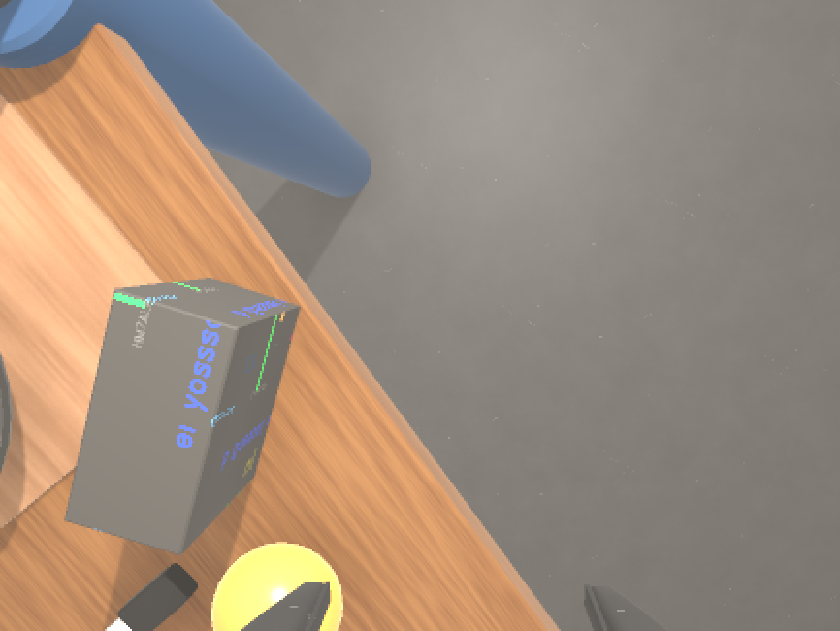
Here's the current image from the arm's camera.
camera-to-plug distance ... 12.8 in
fingertip offset to the box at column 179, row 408 ... 3.7 in to the left, 0.7 in up and 3.8 in forward
Euclidean distance to the ball from fingertips ... 6.8 in
TCP delta to the spot at column 132, row 245 ... 5.7 in to the left, 2.9 in up and 7.2 in forward
the plug sideways correction ... 5.7 in to the left
in-plane offset from the tool axis to the spot at column 191, row 162 ... 4.6 in to the left and 4.3 in up
